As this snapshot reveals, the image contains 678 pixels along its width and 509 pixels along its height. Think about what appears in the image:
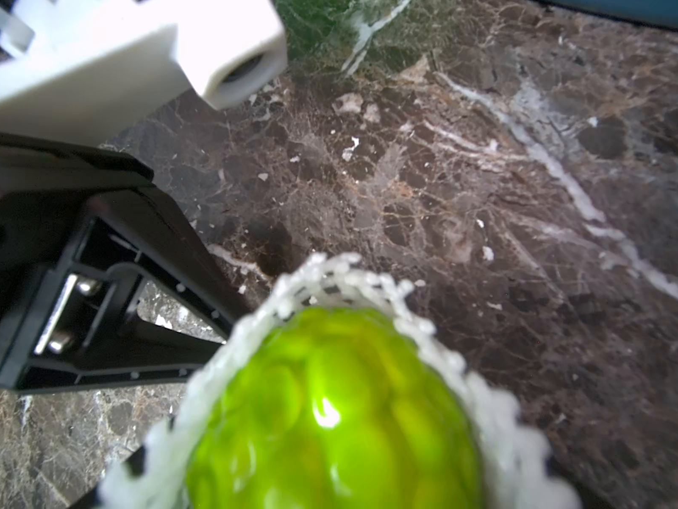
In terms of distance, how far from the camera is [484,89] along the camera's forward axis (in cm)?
13.5

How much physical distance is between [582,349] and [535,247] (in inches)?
1.45

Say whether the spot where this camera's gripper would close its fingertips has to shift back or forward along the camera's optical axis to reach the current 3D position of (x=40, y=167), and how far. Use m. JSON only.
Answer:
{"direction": "back", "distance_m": 0.022}

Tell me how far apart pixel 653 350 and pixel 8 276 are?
0.643ft

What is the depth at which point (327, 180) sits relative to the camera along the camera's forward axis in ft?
0.485

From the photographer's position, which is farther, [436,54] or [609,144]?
[436,54]

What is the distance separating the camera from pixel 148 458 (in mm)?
69

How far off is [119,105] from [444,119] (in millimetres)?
129

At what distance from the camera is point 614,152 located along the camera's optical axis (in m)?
0.114

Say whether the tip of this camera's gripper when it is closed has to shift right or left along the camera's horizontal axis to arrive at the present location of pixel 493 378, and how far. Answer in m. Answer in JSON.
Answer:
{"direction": "right", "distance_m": 0.059}

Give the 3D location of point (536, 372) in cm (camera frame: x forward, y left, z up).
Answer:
(10.4, -7.2, -4.0)

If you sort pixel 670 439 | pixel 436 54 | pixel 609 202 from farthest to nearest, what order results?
pixel 436 54
pixel 609 202
pixel 670 439

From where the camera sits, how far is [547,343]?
0.105 metres

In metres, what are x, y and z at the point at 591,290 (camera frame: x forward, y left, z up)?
(0.105, -0.092, -0.012)

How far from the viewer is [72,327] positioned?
0.089 metres

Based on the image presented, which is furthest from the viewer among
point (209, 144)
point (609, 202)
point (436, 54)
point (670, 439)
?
point (209, 144)

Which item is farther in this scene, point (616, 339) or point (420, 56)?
point (420, 56)

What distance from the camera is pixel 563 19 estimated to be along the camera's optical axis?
132 mm

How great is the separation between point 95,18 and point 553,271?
161mm

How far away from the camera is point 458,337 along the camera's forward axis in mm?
114

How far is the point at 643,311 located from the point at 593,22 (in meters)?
0.115

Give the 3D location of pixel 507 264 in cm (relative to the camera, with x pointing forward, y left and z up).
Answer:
(11.5, -6.7, -0.4)

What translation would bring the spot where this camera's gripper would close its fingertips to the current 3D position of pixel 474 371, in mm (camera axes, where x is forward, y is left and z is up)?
(15, -53, 11)

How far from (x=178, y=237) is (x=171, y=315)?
7.5 cm

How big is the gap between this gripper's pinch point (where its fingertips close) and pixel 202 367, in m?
0.054

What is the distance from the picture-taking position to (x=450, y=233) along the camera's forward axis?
0.124 m
